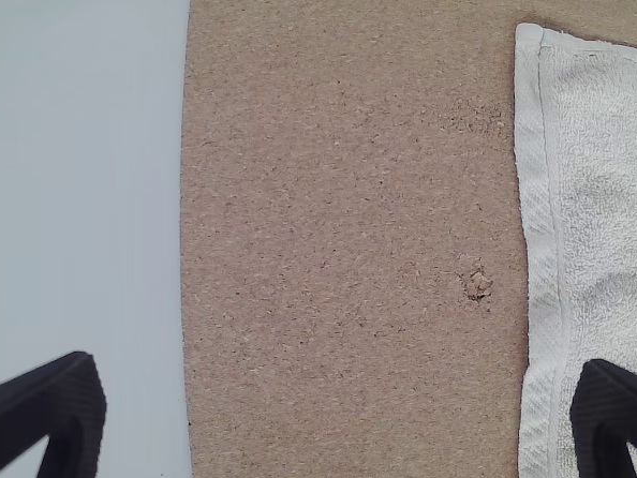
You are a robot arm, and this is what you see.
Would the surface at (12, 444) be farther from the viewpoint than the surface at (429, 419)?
no
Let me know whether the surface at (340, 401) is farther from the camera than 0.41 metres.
no
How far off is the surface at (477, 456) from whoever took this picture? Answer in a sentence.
That's 0.226 metres.
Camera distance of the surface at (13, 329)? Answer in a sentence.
That's 0.238 metres.
